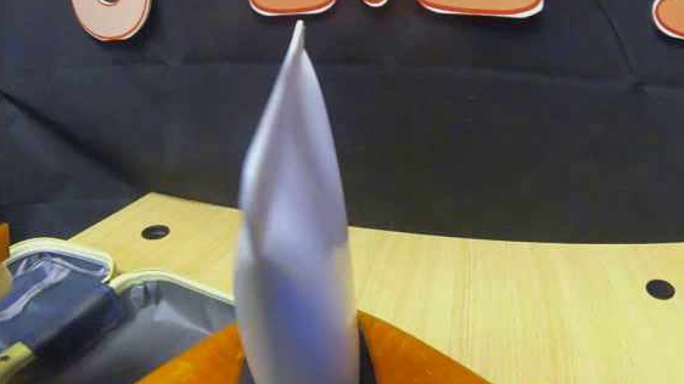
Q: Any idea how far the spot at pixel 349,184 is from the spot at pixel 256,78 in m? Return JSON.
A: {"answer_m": 0.226}
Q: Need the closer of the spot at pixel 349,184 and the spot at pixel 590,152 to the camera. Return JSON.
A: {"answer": "spot at pixel 590,152"}
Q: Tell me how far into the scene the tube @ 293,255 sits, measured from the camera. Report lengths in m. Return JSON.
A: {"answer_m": 0.091}
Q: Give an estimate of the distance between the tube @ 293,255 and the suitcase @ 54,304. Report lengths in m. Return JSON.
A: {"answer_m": 0.452}
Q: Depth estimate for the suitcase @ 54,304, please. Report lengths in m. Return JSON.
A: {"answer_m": 0.362}
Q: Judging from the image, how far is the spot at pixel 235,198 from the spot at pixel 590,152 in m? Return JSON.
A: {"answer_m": 0.578}
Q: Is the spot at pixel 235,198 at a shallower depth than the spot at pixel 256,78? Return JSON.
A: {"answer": false}
